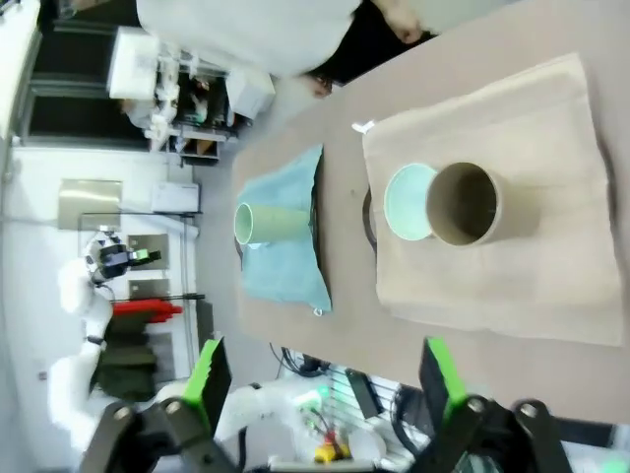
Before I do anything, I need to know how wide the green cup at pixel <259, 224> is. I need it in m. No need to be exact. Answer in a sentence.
In reality, the green cup at pixel <259, 224> is 0.08 m wide.
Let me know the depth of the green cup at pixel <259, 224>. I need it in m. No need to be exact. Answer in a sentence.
From the viewpoint of this photo, the green cup at pixel <259, 224> is 0.74 m away.
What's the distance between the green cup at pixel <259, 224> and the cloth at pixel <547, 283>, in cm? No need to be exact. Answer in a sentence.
distance from the green cup at pixel <259, 224> to the cloth at pixel <547, 283> is roughly 55 cm
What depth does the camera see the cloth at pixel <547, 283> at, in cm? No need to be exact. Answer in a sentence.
The camera is separated from the cloth at pixel <547, 283> by 38 cm.
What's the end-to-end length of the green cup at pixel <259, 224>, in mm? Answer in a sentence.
The maximum extent of the green cup at pixel <259, 224> is roughly 164 mm.
